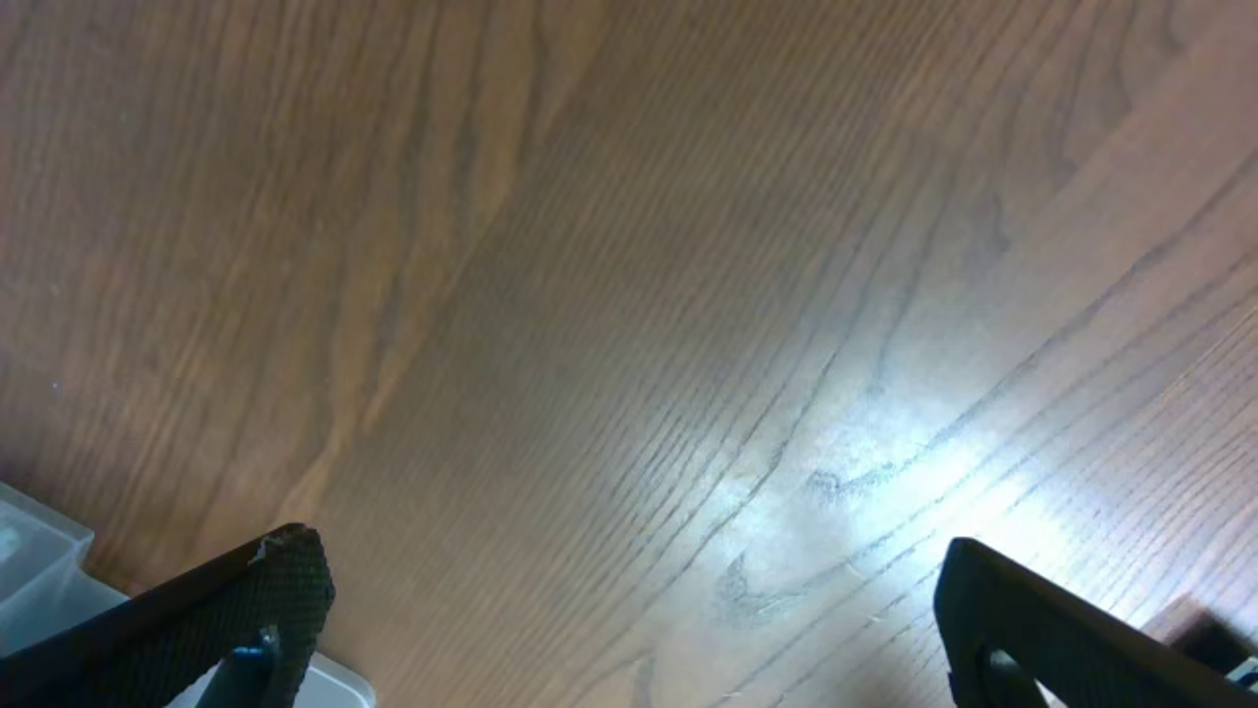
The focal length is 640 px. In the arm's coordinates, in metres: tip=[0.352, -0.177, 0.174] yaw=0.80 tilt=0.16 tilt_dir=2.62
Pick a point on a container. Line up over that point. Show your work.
Container: at (30, 531)
Spot straight below the gripper: (643, 315)
Offset right in the image: about -0.303 m
Offset up in the image: about -0.113 m
Image right, in the arm's axes = (cos(yaw), sin(yaw)) = (cos(0.80), sin(0.80)) = (0.697, 0.717)
Image up, in the arm's axes = (-sin(yaw), cos(yaw)) = (-0.717, 0.697)
Move = offset right * image right + offset up * image up = -0.303 * (0.697, 0.717) + (-0.113) * (-0.717, 0.697) = (-0.130, -0.296) m
New position = tip + move = (0.352, -0.177) + (-0.130, -0.296) = (0.222, -0.473) m
Distance to move = sqrt((-0.130)^2 + (-0.296)^2) = 0.323 m
Lined up to begin with (within 0.02 m)? 0.323 >= 0.02, so no
